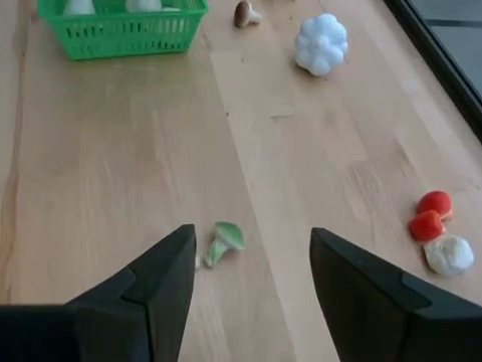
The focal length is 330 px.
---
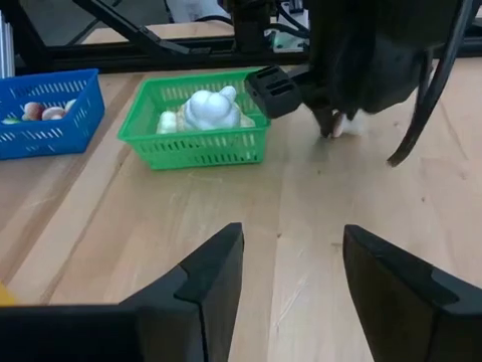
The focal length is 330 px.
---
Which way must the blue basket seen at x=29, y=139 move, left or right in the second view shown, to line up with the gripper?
right

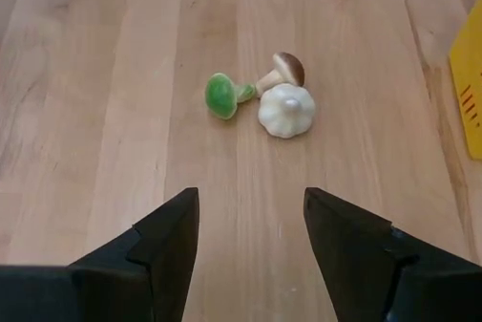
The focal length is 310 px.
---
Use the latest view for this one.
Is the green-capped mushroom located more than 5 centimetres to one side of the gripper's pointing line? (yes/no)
no

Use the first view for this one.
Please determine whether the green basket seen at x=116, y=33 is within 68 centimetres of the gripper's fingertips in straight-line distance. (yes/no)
yes

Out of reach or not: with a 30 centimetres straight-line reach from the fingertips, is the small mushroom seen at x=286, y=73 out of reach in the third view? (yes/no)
no

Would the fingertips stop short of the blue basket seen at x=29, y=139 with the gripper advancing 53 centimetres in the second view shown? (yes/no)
no

